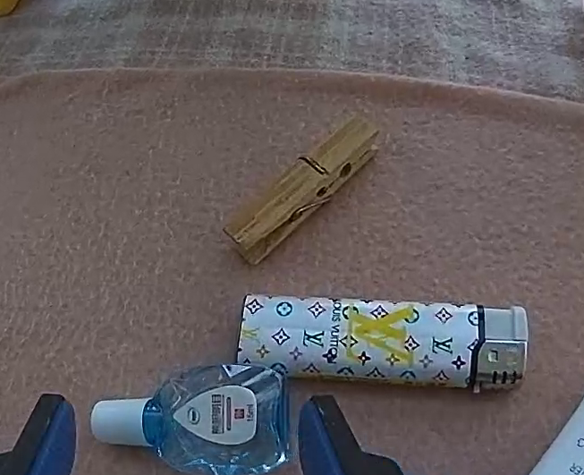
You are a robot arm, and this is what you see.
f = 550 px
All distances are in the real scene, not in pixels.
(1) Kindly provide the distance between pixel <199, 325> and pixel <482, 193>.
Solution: Around 10 cm.
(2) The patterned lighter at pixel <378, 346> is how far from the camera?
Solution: Around 15 cm.
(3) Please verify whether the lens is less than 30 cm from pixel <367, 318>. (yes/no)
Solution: Yes.
